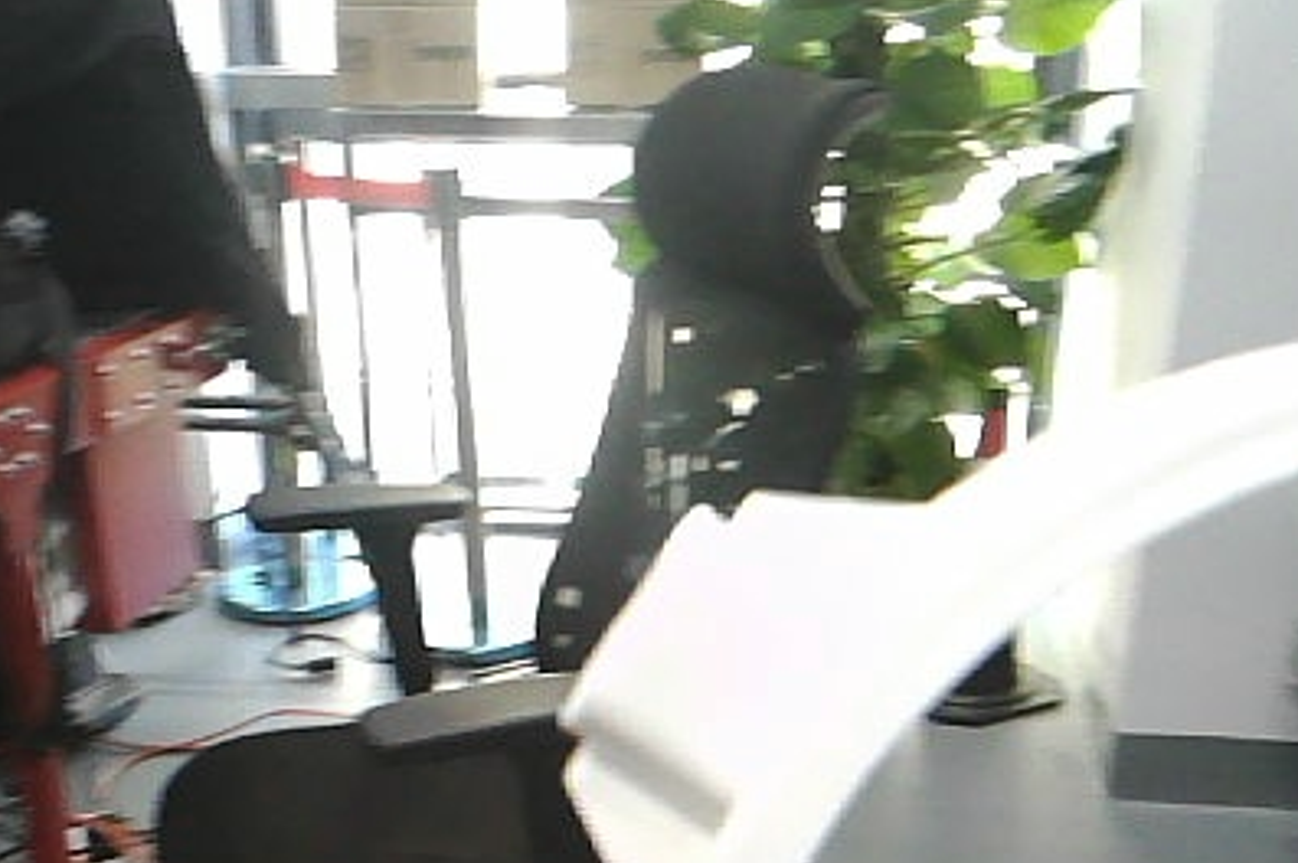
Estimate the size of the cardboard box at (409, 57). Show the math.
True size ≈ 22.2 cm
Edges: (338, 57), (475, 57)
Size in the image = 475 - 338 = 137 px
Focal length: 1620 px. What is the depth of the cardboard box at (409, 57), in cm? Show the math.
Distance = focal length · true size / size in the image = 1620 · 22.2 / 137 = 262.5 cm
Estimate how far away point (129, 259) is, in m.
1.98
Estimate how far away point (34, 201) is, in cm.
192.2
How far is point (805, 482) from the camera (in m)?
1.39
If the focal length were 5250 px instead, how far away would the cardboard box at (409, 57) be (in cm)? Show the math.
Distance = focal length · true size / size in the image = 5250 · 22.2 / 137 = 850.7 cm
